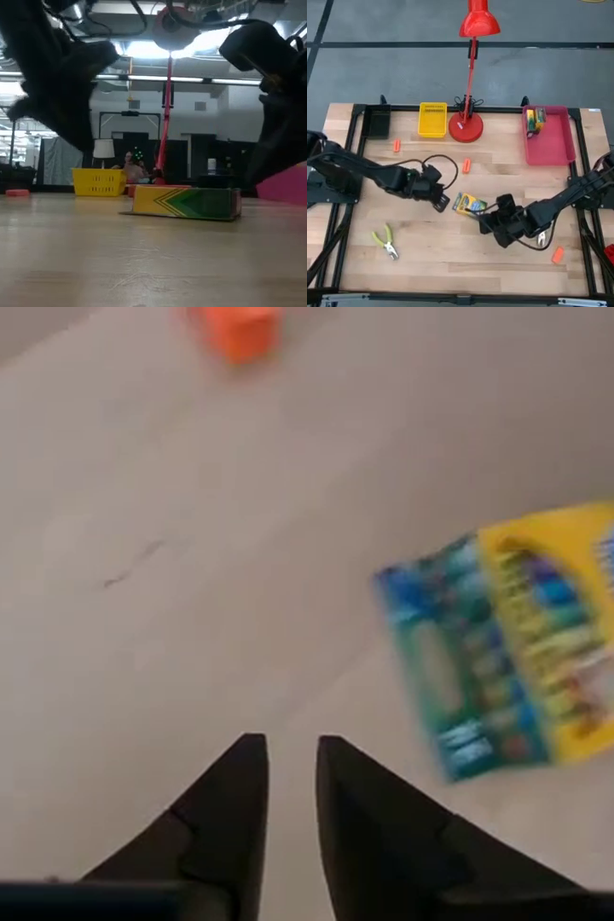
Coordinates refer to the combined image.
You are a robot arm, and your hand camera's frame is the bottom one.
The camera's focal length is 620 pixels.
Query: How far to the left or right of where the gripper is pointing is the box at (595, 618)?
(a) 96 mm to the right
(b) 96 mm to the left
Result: a
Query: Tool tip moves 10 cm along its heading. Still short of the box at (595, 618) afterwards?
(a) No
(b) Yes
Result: a
